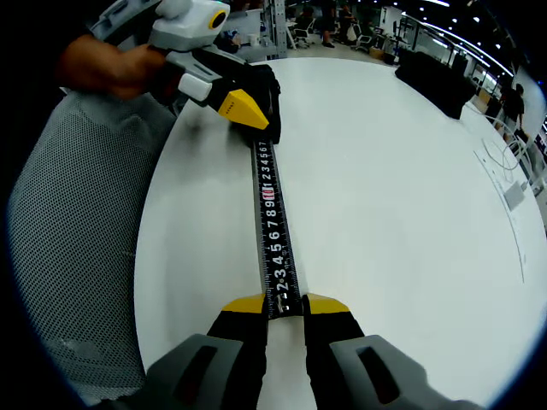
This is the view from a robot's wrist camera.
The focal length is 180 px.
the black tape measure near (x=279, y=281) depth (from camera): 4.7 inches.
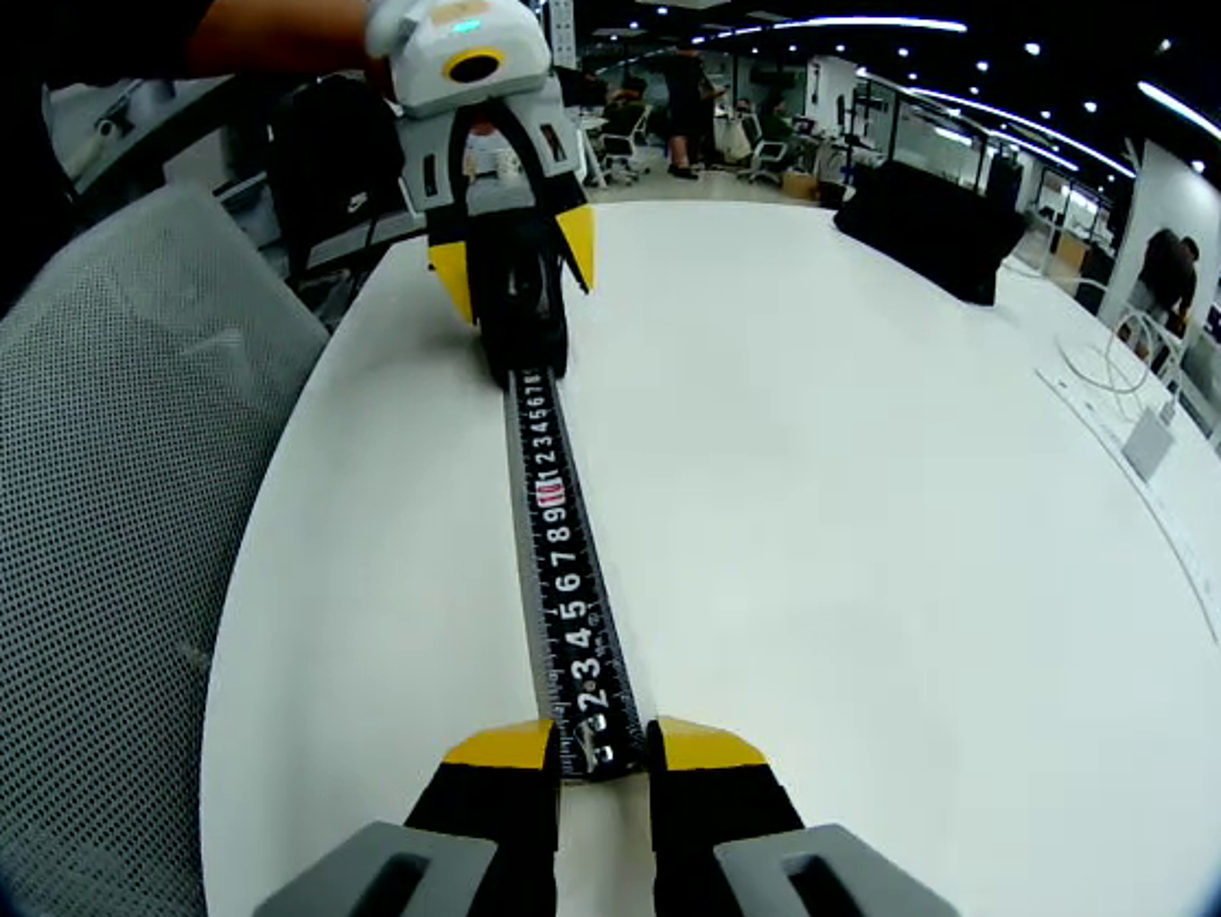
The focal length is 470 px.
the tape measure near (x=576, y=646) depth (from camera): 5.2 inches.
